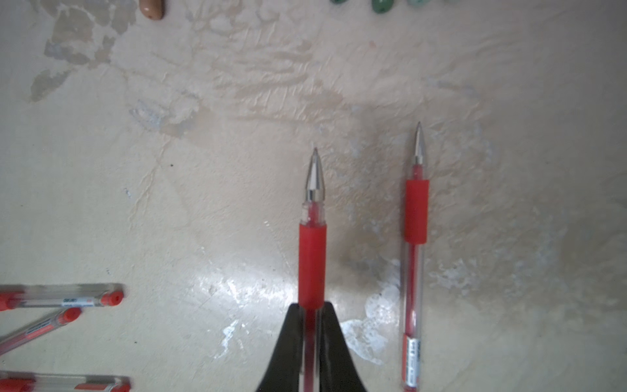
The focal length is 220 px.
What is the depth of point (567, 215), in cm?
10.5
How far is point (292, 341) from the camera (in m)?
0.071
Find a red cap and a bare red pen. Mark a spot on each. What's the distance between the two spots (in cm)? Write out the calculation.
Red cap: at (112, 298), depth ~ 14.0 cm
Bare red pen: at (312, 234), depth ~ 8.1 cm
Gap across the image ~ 13.5 cm
Depth gap = 14.0 - 8.1 = 5.9 cm
Total distance = sqrt(gap across the image**2 + depth gap**2) = sqrt(13.5**2 + 5.9**2) = 14.7 cm
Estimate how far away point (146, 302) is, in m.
0.145
